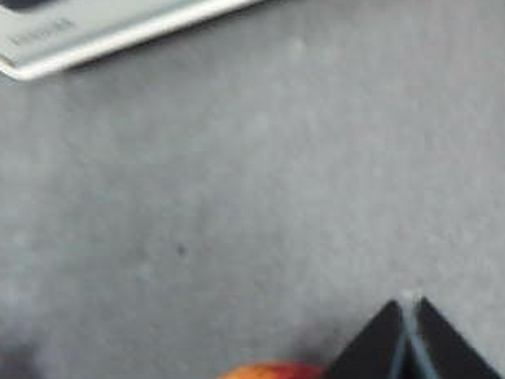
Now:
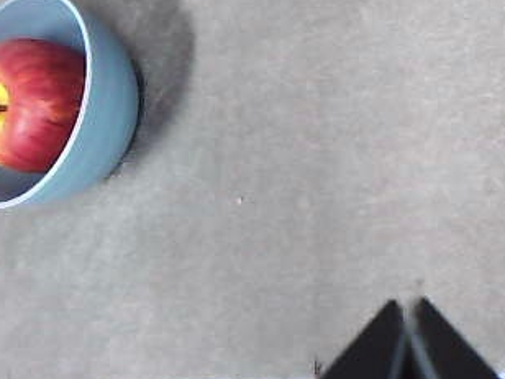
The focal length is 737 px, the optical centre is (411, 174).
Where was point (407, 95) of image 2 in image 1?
out of view
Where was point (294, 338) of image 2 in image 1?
out of view
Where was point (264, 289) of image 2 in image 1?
out of view
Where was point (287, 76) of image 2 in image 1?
out of view
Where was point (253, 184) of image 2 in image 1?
out of view
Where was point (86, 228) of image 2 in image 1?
out of view
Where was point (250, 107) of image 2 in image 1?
out of view
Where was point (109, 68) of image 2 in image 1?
out of view
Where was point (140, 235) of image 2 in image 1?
out of view
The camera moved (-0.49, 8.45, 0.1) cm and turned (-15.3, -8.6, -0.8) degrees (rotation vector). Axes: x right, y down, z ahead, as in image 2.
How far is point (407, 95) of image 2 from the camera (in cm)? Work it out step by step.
Match in image 1: out of view, so can't triangulate
Depth by eye ≈ 34.9 cm
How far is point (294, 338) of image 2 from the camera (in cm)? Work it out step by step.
Match in image 1: out of view, so can't triangulate
Depth by eye ≈ 35.5 cm
